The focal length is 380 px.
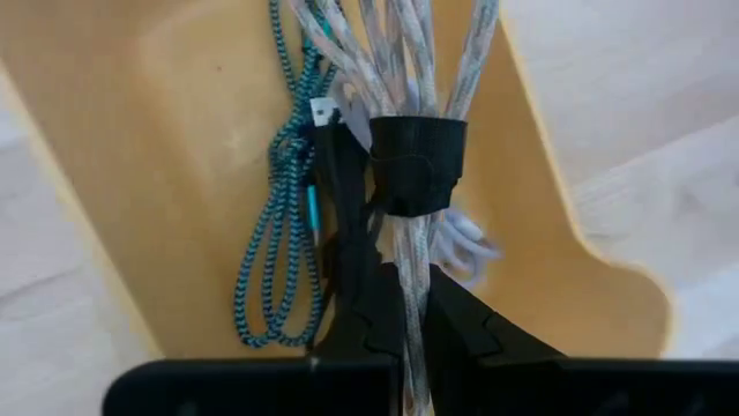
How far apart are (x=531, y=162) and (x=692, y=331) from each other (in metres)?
0.198

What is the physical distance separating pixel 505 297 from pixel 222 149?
5.66 inches

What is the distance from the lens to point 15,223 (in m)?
0.134

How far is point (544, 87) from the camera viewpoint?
0.664 feet

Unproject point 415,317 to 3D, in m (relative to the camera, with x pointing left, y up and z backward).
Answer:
(-0.010, -0.025, -0.089)

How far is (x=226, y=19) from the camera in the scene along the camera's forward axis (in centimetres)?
14.8

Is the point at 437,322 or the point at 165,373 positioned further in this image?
the point at 437,322

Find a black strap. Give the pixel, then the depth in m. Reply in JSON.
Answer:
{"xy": [416, 165], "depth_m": 0.086}

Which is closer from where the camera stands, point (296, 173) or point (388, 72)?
point (388, 72)

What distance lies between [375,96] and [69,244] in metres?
0.130

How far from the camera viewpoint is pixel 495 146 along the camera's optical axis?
0.538 feet

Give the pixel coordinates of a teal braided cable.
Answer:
(277, 243)

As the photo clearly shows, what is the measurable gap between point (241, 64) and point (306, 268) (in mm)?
87

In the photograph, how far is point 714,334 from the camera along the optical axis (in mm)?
250

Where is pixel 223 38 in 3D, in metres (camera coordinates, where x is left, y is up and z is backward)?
(0.060, 0.069, -0.148)

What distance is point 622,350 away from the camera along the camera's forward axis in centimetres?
13.0

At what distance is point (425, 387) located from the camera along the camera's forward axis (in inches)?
3.46

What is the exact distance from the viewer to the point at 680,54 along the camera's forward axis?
0.765ft

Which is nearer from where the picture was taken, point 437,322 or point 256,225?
point 437,322
